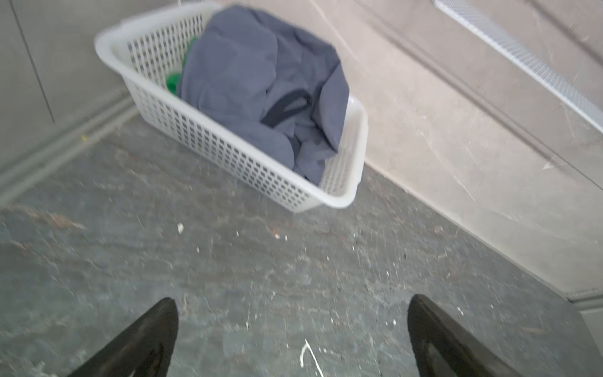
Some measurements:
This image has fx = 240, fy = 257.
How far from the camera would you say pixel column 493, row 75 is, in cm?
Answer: 42.0 cm from the camera.
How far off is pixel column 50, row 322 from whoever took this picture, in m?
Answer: That's 0.204 m.
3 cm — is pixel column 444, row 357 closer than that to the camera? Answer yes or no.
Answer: No.
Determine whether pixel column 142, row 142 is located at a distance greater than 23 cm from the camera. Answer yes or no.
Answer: Yes.
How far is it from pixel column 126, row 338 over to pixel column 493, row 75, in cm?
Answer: My estimate is 56.8 cm.
